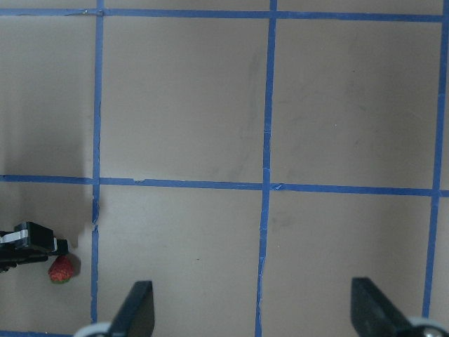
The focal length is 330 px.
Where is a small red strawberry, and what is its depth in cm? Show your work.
Pixel: (61, 269)
Edge pixels: (52, 264), (69, 277)
Apparent span = √((69 - 52)² + (277 - 264)²) = 21 px
True span ≈ 3.0 cm
Depth = focal length · true span / apparent span = 330 · 3.0 / 21 = 47.1 cm
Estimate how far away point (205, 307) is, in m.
0.477
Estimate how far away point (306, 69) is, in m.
0.451
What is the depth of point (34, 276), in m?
0.481
